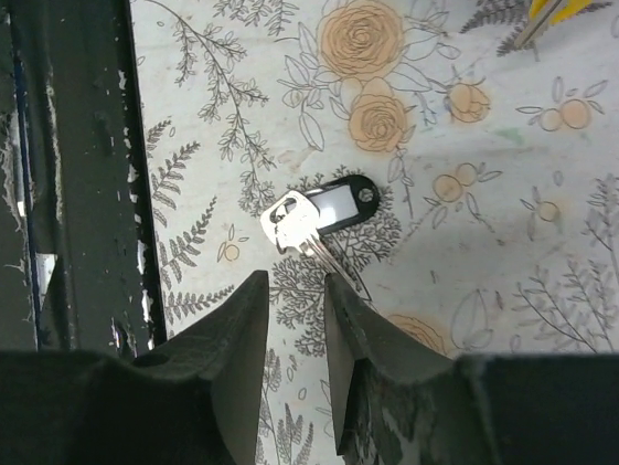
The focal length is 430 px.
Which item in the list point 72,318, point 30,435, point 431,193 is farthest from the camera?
point 72,318

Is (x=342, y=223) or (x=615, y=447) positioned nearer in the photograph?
(x=615, y=447)

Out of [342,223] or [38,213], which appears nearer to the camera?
[342,223]

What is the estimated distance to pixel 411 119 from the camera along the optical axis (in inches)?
7.61

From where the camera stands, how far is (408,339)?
9.1cm

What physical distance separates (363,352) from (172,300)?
0.146m

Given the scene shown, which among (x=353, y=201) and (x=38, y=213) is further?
(x=38, y=213)

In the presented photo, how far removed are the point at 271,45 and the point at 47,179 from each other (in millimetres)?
134

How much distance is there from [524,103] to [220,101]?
138 mm

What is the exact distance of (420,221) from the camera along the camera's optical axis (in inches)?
7.47

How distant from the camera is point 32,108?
0.223 m

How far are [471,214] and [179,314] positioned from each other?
0.461 ft

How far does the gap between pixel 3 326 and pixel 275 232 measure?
0.489ft

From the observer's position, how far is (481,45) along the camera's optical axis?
191 mm

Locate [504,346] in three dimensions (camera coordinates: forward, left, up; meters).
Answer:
(0.181, -0.081, -0.047)

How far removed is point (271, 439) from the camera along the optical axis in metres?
0.193

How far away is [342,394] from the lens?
94mm

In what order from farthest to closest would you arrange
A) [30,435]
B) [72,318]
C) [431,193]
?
1. [72,318]
2. [431,193]
3. [30,435]

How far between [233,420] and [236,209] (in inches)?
5.28

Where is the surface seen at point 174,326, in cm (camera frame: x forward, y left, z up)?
(20.4, 6.4, -4.5)

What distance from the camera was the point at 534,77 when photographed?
18.6 cm

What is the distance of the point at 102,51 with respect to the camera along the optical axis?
0.721 ft

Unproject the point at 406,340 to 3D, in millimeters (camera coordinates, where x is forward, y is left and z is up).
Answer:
(90, -20, -22)
